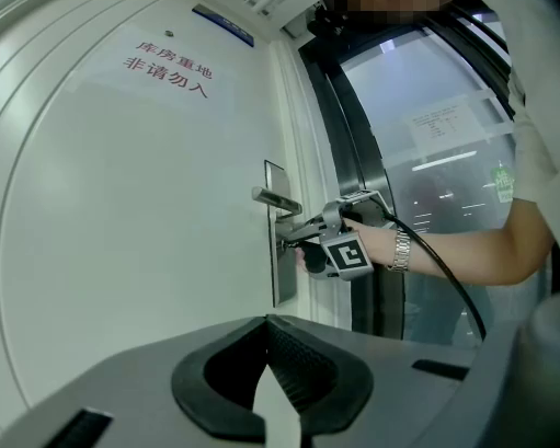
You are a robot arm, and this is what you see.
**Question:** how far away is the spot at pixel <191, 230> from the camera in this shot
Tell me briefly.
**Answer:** In camera coordinates, the spot at pixel <191, 230> has a depth of 0.226 metres.

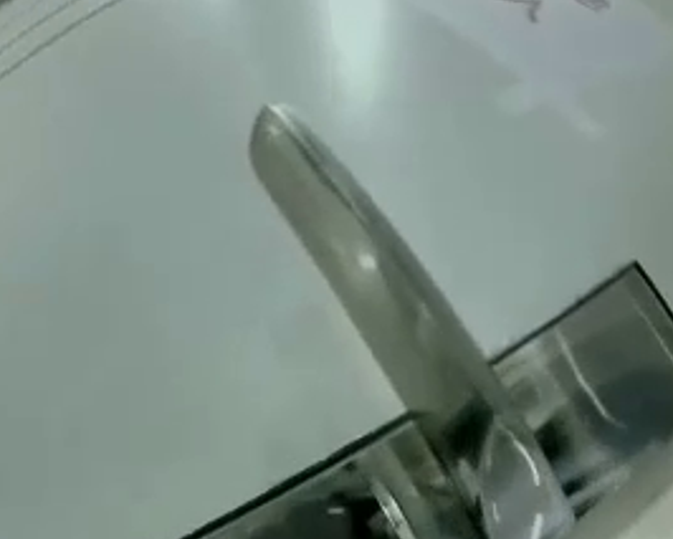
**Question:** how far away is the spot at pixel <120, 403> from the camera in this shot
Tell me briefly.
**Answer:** In camera coordinates, the spot at pixel <120, 403> has a depth of 0.140 metres.

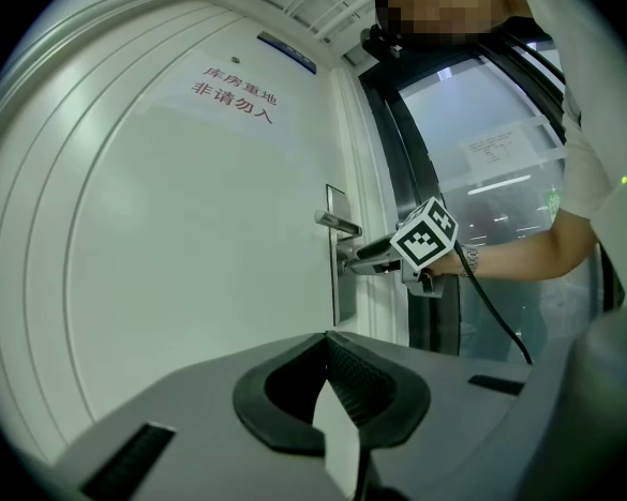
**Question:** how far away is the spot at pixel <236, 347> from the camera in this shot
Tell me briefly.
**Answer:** In camera coordinates, the spot at pixel <236, 347> has a depth of 0.200 metres.

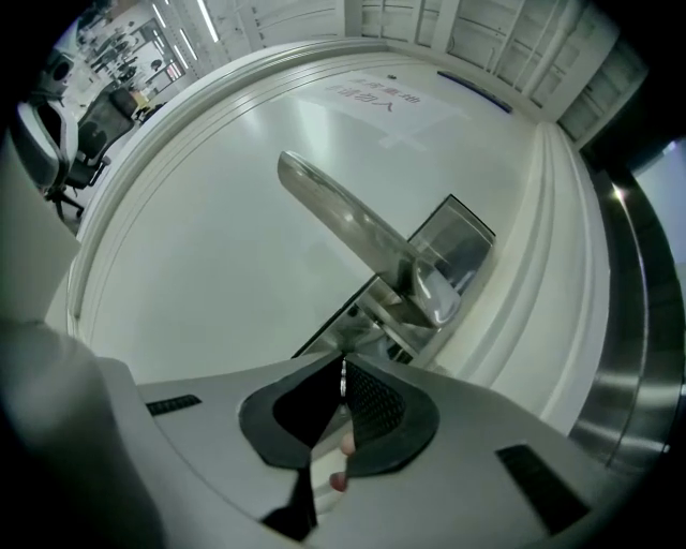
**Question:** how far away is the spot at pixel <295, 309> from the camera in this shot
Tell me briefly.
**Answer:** In camera coordinates, the spot at pixel <295, 309> has a depth of 0.132 metres.

